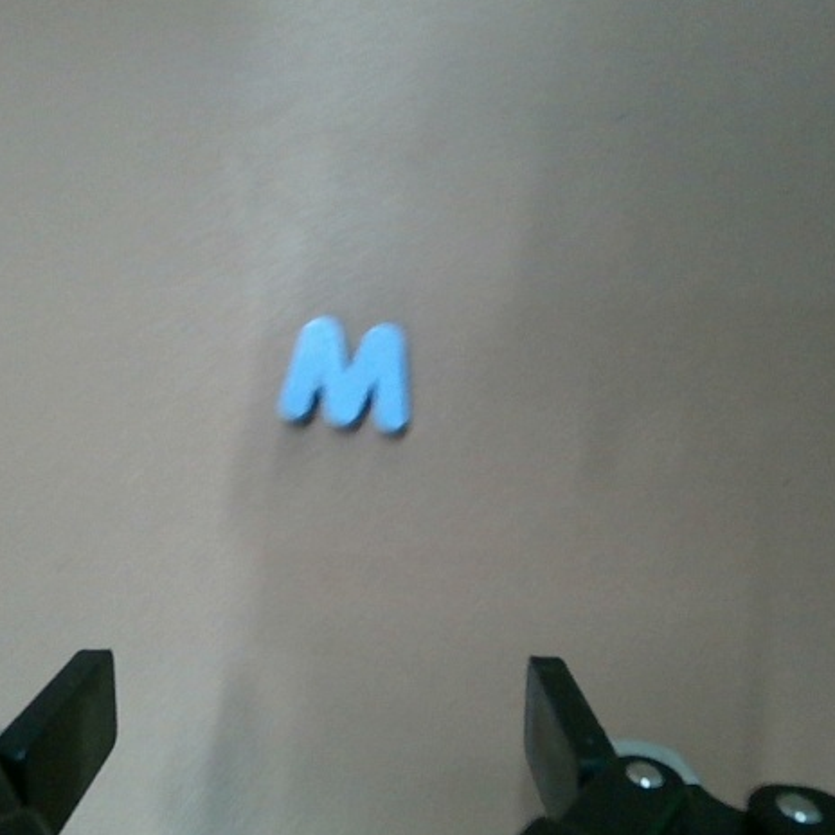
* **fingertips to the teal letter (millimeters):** 91
